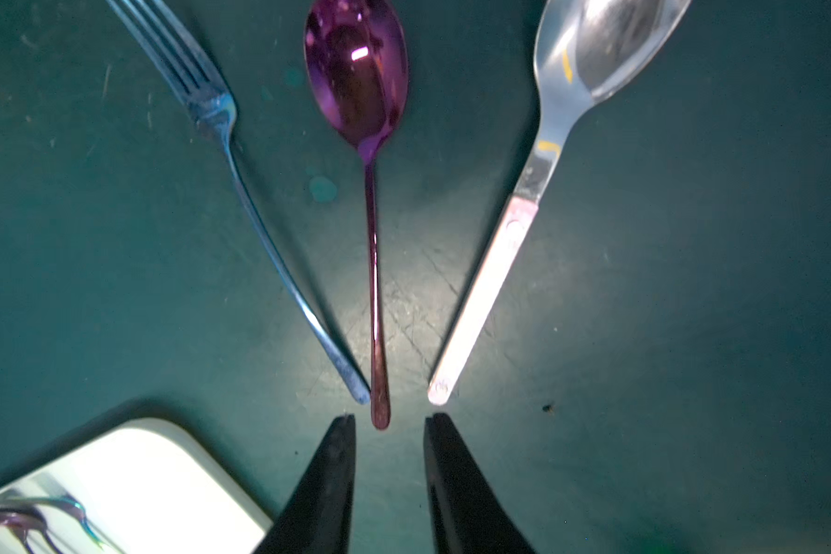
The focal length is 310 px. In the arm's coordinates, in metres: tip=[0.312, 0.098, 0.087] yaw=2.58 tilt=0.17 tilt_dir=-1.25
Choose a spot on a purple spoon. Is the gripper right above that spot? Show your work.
Purple spoon: pixel (354, 44)
Going straight down, the gripper lands at: (412, 316)
Offset right in the picture ≈ -0.023 m
Offset up in the picture ≈ 0.112 m
Picture right, in the arm's axes = (cos(yaw), sin(yaw)) = (cos(2.58), sin(2.58)) = (-0.846, 0.533)
Picture up, in the arm's axes = (-sin(yaw), cos(yaw)) = (-0.533, -0.846)
Move = offset right × picture right + offset up × picture up = -0.023 × (-0.846, 0.533) + 0.112 × (-0.533, -0.846) = (-0.040, -0.107) m
New position = tip + move = (0.312, 0.098) + (-0.040, -0.107) = (0.272, -0.009) m
Length of the move = √((-0.040)² + (-0.107)²) = 0.114 m
Lined up (within 0.02 m)? 0.114 ≥ 0.02, so no
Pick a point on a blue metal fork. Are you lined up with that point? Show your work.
Blue metal fork: pixel (186, 68)
Going straight down, the gripper lands at: (412, 316)
Offset right in the picture ≈ -0.102 m
Offset up in the picture ≈ 0.110 m
Picture right, in the arm's axes = (cos(yaw), sin(yaw)) = (cos(2.58), sin(2.58)) = (-0.846, 0.533)
Picture up, in the arm's axes = (-sin(yaw), cos(yaw)) = (-0.533, -0.846)
Move = offset right × picture right + offset up × picture up = -0.102 × (-0.846, 0.533) + 0.110 × (-0.533, -0.846) = (0.028, -0.147) m
New position = tip + move = (0.312, 0.098) + (0.028, -0.147) = (0.340, -0.049) m
Length of the move = √(0.028² + (-0.147)²) = 0.150 m
Lined up (within 0.02 m)? 0.150 ≥ 0.02, so no
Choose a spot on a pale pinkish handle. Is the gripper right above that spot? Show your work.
Pale pinkish handle: pixel (516, 221)
Going straight down, the gripper lands at: (412, 316)
Offset right in the picture ≈ 0.043 m
Offset up in the picture ≈ 0.052 m
Picture right, in the arm's axes = (cos(yaw), sin(yaw)) = (cos(2.58), sin(2.58)) = (-0.846, 0.533)
Picture up, in the arm's axes = (-sin(yaw), cos(yaw)) = (-0.533, -0.846)
Move = offset right × picture right + offset up × picture up = 0.043 × (-0.846, 0.533) + 0.052 × (-0.533, -0.846) = (-0.064, -0.021) m
New position = tip + move = (0.312, 0.098) + (-0.064, -0.021) = (0.248, 0.077) m
Length of the move = √((-0.064)² + (-0.021)²) = 0.067 m
Lined up (within 0.02 m)? 0.067 ≥ 0.02, so no
